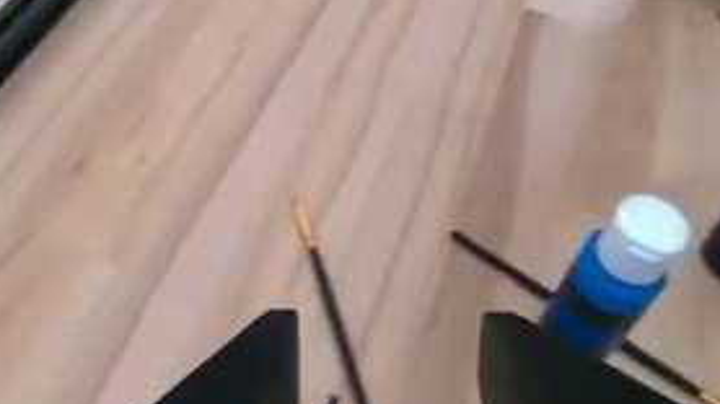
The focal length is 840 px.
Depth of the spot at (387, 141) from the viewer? roughly 44.9 cm
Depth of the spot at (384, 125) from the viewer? roughly 45.6 cm
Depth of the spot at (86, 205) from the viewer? roughly 39.3 cm
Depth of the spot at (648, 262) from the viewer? roughly 30.6 cm
